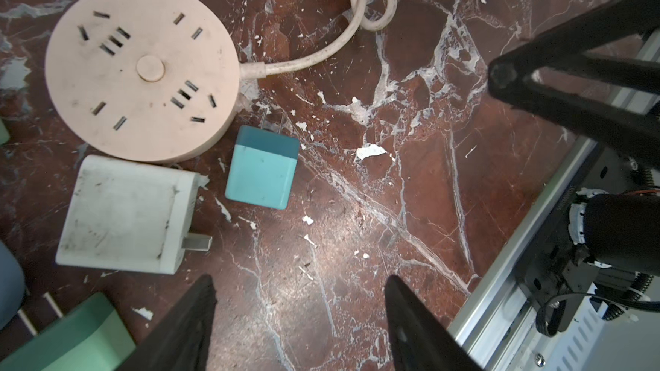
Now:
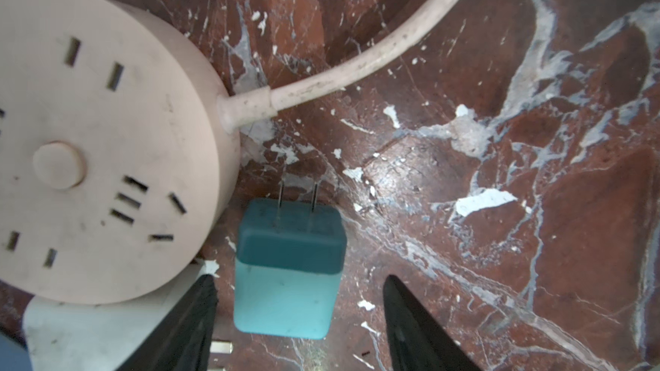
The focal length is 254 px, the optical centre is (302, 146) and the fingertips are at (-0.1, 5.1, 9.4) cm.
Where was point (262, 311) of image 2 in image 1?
[247, 182]
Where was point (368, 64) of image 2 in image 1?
[311, 59]
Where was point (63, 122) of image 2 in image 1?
[161, 47]
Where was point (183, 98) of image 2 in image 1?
[229, 49]
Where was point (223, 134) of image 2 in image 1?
[240, 76]
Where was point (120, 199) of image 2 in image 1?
[179, 92]
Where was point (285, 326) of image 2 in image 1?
[260, 194]
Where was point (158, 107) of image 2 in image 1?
[214, 51]
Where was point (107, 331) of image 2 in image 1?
[141, 180]
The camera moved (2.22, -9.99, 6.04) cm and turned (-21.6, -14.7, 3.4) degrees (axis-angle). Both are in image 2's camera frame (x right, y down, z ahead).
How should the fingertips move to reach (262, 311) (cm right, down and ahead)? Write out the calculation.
Match in image 1: (247, 182)
Lens distortion: small
Corrected for the turn = (247, 182) rotated by (21.6, 14.7, -3.4) degrees = (313, 86)
Parallax in y = 86 − 311 = -225 px
Pixels from centre = 86 − 146 = -60 px
Depth = (focal length × move down − pixels from centre × move ahead) ÷ parallax = (254 × (-9.99) − (-60) × 6.04) ÷ (-225) = (-2537.46 − (-362.4)) ÷ (-225) = -2175.06 ÷ (-225) = 9.7 cm
Right of the camera ≈ -1.5 cm
Down from the camera ≈ 5.9 cm
From the fingertips = (right, down, depth) − fingertips = (-1.5, 5.9, 9.7) − (-0.1, 5.1, 9.4) = (-1.4, 0.8, 0.3) cm
Between the fingers? yes
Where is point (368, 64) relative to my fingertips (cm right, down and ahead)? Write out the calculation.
Match in image 1: (311, 59)
Lens distortion: small
Corrected for the turn = (311, 59) rotated by (21.6, 14.7, -3.4) degrees = (380, -83)
Parallax in y = -83 − 64 = -147 px
Pixels from centre = -83 − 146 = -229 px
Depth = (focal length × move down − pixels from centre × move ahead) ÷ parallax = (254 × (-9.99) − (-229) × 6.04) ÷ (-147) = (-2537.46 − (-1383.16)) ÷ (-147) = -1154.3 ÷ (-147) = 7.9 cm
Right of the camera ≈ 2.1 cm
Down from the camera ≈ -2.4 cm
From the fingertips = (right, down, depth) − fingertips = (2.1, -2.4, 7.9) − (-0.1, 5.1, 9.4) = (2.2, -7.5, -1.5) cm
Between the fingers? no
